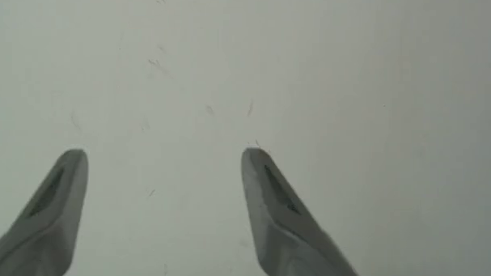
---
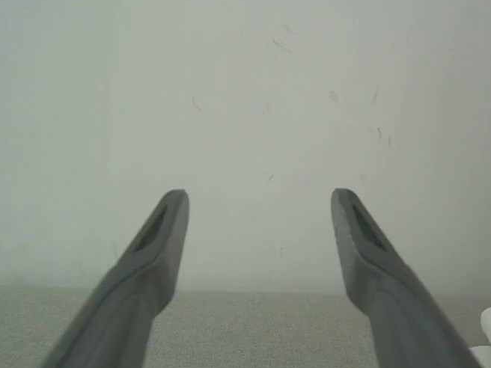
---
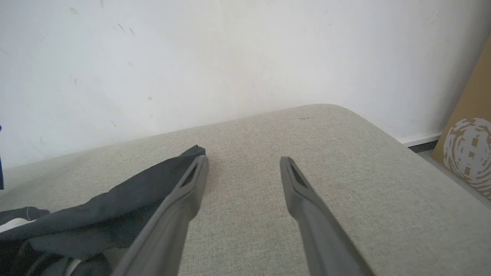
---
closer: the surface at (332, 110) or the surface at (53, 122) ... surface at (332, 110)
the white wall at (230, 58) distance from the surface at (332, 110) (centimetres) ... 25.6
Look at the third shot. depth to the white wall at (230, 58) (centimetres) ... 44.2
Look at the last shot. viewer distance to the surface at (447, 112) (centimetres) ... 59.1
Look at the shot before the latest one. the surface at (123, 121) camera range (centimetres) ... 52.0
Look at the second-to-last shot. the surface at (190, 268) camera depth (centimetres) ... 61.2
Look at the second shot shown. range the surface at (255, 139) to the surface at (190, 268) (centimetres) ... 23.6
